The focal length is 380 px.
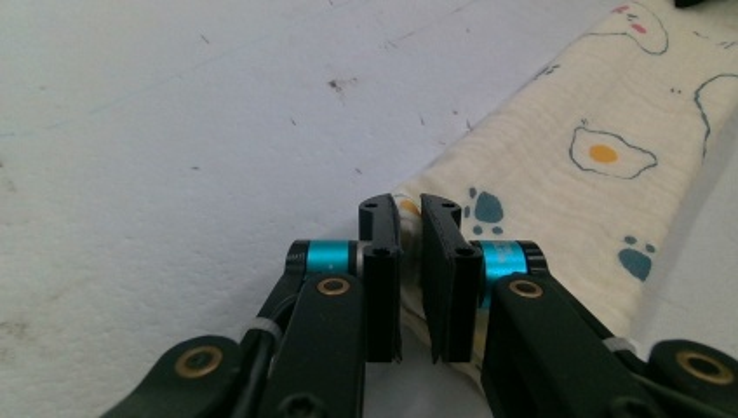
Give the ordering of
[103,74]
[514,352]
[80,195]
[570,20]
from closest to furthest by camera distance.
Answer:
[514,352], [80,195], [103,74], [570,20]

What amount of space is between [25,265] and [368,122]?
116 mm

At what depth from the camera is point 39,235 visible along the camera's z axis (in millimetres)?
106

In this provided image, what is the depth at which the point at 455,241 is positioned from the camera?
8.2 cm

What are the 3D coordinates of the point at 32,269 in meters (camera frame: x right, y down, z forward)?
(-0.092, 0.016, 0.102)

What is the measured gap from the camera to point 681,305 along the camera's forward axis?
133mm

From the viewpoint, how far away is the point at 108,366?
0.307ft

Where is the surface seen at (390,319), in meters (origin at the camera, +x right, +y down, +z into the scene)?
(0.004, 0.023, 0.079)

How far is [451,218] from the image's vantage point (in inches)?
3.58

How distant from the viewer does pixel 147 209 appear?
0.116 metres

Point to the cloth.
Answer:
(601, 157)

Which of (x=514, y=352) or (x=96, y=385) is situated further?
(x=96, y=385)

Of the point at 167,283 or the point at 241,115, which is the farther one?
the point at 241,115

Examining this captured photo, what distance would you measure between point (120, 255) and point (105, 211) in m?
0.016

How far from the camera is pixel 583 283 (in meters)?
0.112

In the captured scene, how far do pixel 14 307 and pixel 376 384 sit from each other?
96 mm

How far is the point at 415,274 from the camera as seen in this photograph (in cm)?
10.0

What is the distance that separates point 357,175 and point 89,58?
0.366 ft
